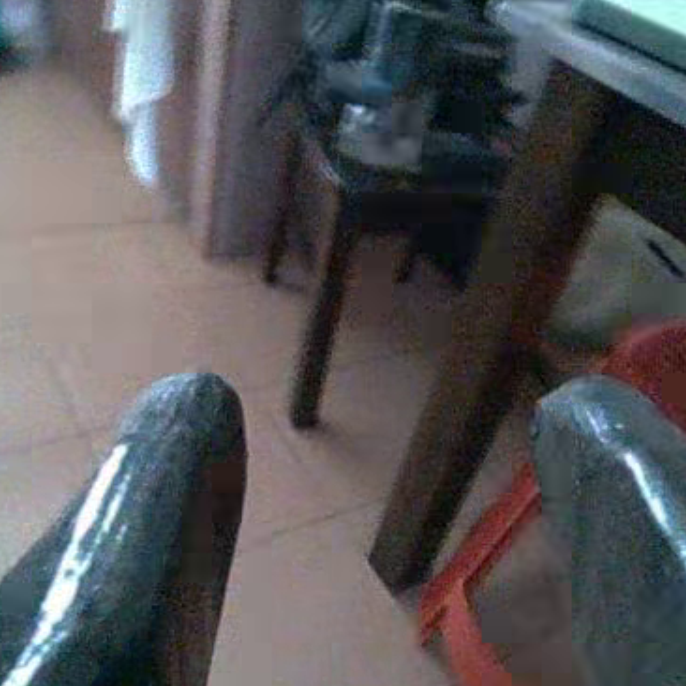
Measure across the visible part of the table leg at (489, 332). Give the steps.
Real size ≈ 7.7 cm
Endpoints: (458, 320), (535, 349)
Size in the image = √((535 - 458)² + (349 - 320)²) = 82 px
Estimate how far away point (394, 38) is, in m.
0.87
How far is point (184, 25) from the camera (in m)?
1.25
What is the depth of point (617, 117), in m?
0.54
